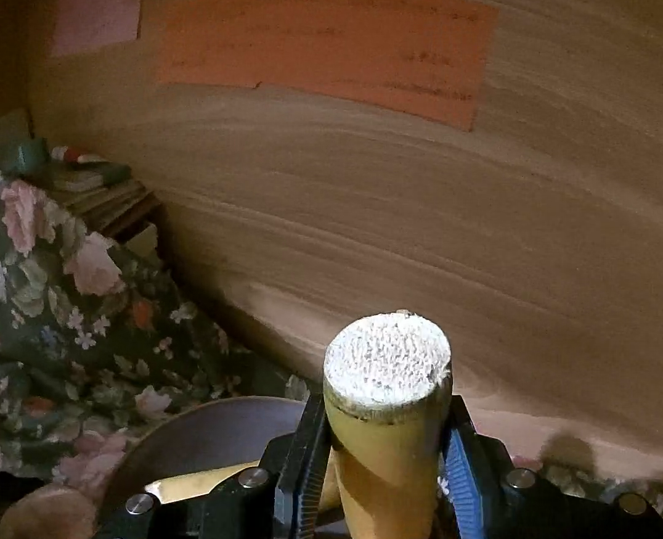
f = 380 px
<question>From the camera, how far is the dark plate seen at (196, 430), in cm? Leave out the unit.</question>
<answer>21.3</answer>
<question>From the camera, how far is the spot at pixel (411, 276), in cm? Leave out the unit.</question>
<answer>21.1</answer>
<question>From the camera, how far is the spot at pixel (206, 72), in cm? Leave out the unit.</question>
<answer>20.6</answer>
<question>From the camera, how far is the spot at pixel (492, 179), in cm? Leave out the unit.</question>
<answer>16.6</answer>
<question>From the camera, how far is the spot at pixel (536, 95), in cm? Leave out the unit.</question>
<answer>13.8</answer>
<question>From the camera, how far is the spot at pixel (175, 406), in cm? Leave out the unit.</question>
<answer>25.1</answer>
